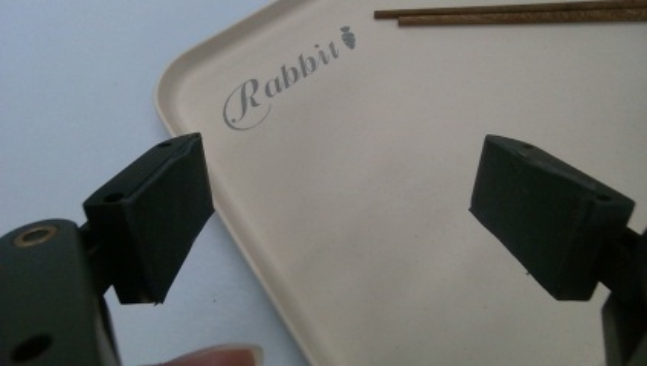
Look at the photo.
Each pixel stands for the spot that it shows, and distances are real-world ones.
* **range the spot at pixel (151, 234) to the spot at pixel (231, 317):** 10.0 cm
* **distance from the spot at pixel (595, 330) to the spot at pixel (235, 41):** 25.0 cm
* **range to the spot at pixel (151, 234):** 7.3 cm
